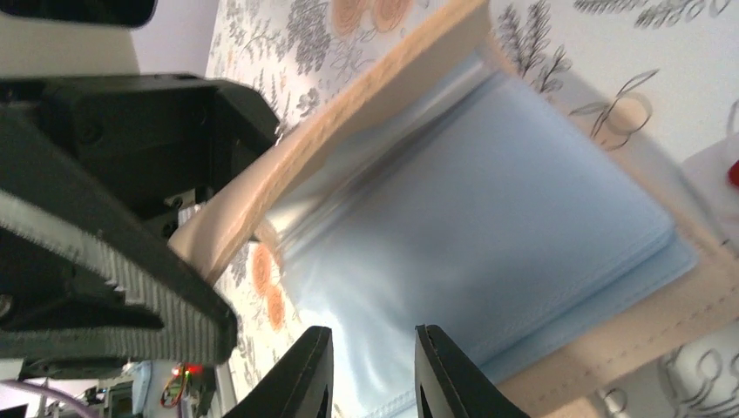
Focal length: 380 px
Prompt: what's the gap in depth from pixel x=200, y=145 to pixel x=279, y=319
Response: About 3.9 inches.

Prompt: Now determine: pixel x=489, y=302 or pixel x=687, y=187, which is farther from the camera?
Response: Pixel x=489, y=302.

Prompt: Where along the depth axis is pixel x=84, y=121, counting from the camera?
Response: About 4.3 inches.

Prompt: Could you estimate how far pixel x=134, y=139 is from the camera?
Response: About 4.9 inches.

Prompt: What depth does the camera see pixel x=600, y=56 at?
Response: About 3.7 inches.

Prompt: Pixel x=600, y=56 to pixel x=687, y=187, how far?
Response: About 1.5 inches.

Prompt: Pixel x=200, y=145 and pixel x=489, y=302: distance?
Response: About 4.9 inches.

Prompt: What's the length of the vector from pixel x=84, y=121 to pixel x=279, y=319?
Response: About 6.9 inches.

